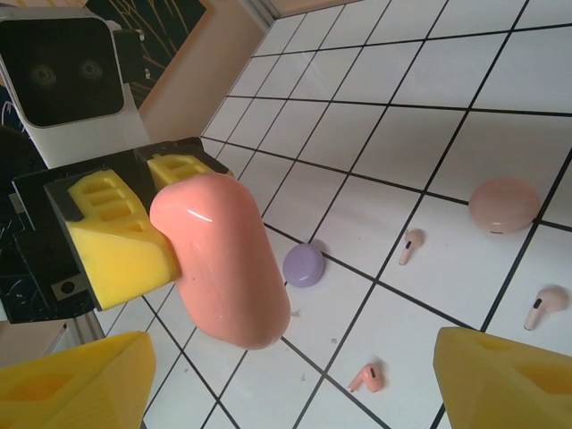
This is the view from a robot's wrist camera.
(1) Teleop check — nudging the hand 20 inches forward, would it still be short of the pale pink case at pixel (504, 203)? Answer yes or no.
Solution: no
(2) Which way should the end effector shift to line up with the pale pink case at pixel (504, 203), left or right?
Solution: right
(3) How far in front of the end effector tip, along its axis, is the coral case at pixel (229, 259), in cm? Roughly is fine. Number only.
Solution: 2
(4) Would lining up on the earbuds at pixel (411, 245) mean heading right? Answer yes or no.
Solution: yes
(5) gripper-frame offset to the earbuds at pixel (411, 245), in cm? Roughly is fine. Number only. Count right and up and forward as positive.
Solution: [+11, -10, +21]
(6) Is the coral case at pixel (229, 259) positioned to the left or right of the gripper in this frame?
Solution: left
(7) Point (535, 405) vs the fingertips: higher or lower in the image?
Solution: lower
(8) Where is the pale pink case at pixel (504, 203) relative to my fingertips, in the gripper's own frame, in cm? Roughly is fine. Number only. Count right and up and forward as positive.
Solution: [+17, -4, +19]
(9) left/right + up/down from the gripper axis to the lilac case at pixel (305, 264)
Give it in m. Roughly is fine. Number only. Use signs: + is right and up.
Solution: [+0.02, -0.14]
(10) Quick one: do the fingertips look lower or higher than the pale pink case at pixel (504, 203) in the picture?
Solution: lower
